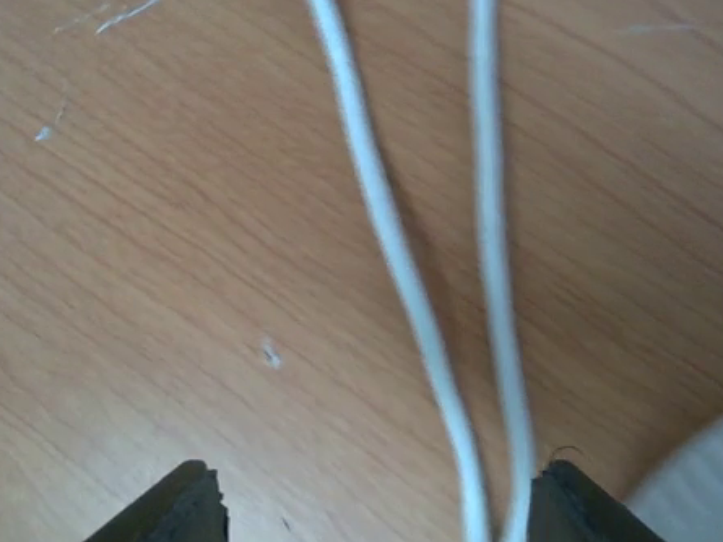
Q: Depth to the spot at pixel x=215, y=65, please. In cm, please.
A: Relative to the camera, the spot at pixel x=215, y=65 sits at a depth of 17 cm.
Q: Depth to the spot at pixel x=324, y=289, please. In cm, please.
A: Relative to the camera, the spot at pixel x=324, y=289 sits at a depth of 16 cm.
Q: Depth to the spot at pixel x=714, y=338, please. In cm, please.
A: Relative to the camera, the spot at pixel x=714, y=338 sits at a depth of 15 cm.
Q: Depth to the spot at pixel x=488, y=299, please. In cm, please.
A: Relative to the camera, the spot at pixel x=488, y=299 sits at a depth of 15 cm.
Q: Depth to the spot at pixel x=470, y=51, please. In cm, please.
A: Relative to the camera, the spot at pixel x=470, y=51 sits at a depth of 16 cm.
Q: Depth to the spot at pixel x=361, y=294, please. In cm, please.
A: Relative to the camera, the spot at pixel x=361, y=294 sits at a depth of 16 cm.
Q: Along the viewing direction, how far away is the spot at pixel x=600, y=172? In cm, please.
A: The spot at pixel x=600, y=172 lies at roughly 15 cm from the camera.
